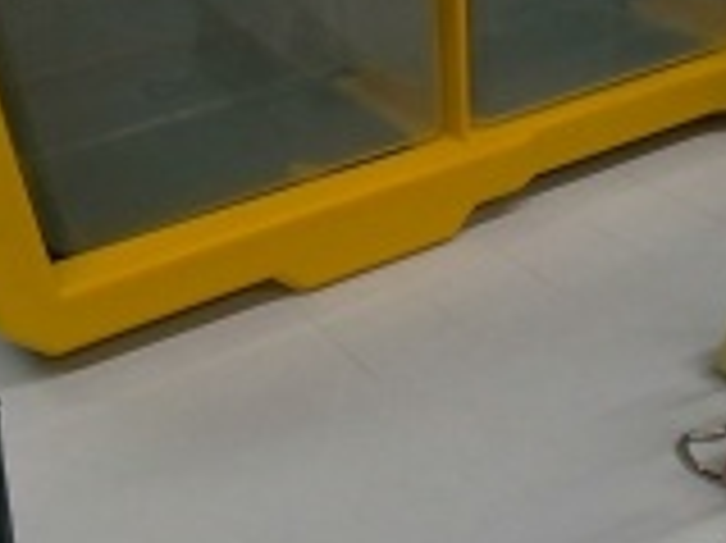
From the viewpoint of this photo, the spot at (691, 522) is 190 mm away.
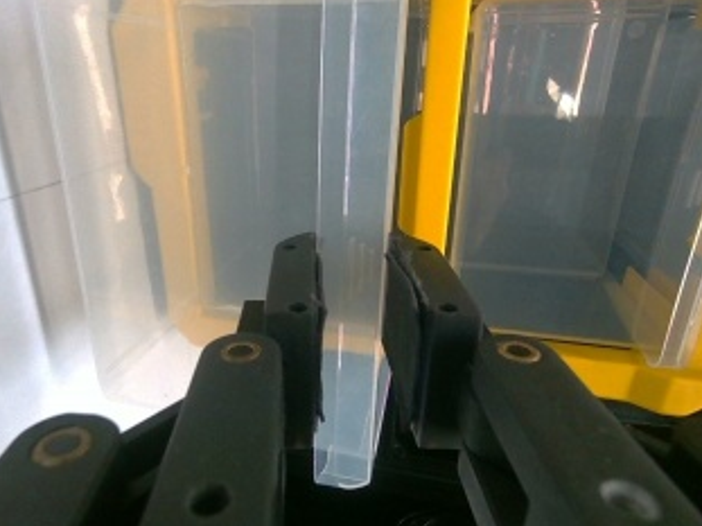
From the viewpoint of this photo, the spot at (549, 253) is 237 mm away.
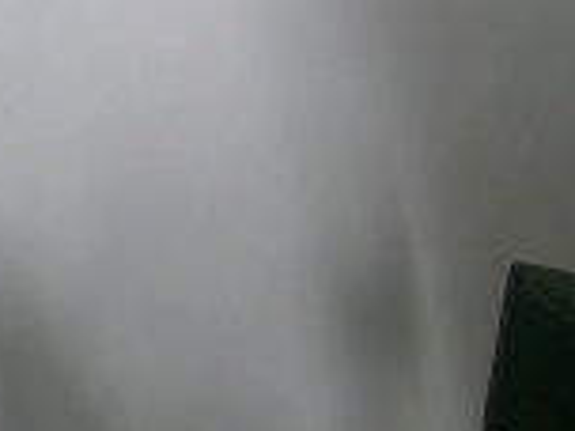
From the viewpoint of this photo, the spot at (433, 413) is 124 mm away.
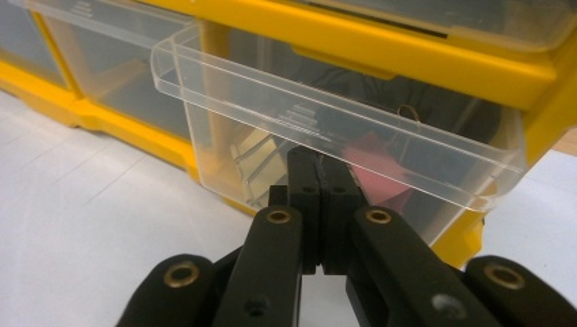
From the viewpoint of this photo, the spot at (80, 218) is 174 mm away.
